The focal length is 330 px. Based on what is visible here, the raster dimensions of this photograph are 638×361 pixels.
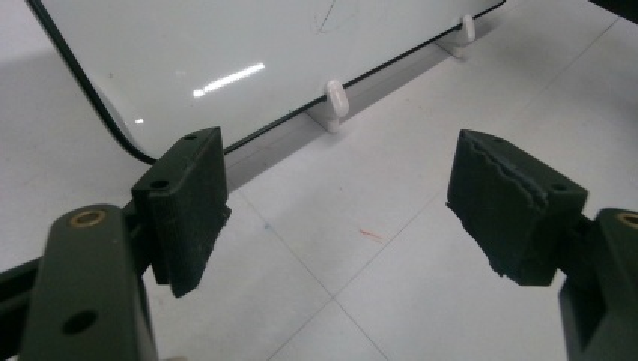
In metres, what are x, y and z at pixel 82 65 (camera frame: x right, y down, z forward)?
(-0.090, -0.044, 0.123)

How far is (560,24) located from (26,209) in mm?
537

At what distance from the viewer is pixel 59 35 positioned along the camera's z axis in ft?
0.386

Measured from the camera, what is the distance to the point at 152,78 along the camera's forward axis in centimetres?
13.8

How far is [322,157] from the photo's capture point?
0.684 feet

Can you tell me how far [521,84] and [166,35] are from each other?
0.305m

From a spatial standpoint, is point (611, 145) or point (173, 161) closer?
point (173, 161)

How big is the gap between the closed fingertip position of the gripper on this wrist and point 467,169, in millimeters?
41

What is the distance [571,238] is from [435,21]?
23.3 centimetres

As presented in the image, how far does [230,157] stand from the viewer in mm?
195

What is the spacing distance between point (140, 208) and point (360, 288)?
12.1cm

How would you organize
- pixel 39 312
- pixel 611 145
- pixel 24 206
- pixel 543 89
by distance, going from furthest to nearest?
pixel 543 89 > pixel 611 145 > pixel 24 206 > pixel 39 312

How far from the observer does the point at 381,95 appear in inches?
9.98

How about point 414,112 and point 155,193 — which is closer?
point 155,193

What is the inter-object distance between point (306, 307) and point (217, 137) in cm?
9.5

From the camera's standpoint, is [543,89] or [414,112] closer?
[414,112]

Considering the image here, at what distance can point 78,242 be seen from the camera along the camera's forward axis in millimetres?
64

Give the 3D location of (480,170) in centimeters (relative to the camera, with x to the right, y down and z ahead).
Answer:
(4.6, -0.3, 9.3)

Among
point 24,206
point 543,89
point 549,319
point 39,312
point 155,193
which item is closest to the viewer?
point 39,312

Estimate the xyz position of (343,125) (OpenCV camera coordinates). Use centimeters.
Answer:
(1.7, -3.8, 22.8)

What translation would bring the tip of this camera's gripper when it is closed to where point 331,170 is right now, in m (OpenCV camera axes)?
(0.003, -0.002, 0.096)

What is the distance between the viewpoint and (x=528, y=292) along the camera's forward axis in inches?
7.20

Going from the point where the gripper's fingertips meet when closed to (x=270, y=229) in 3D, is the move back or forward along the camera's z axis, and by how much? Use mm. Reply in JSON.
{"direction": "forward", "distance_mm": 67}

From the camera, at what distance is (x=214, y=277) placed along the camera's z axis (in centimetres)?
15.5

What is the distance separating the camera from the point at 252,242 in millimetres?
168

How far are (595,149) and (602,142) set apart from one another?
1.7 centimetres

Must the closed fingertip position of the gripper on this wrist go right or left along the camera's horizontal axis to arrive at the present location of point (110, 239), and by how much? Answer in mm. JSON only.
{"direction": "left", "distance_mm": 46}
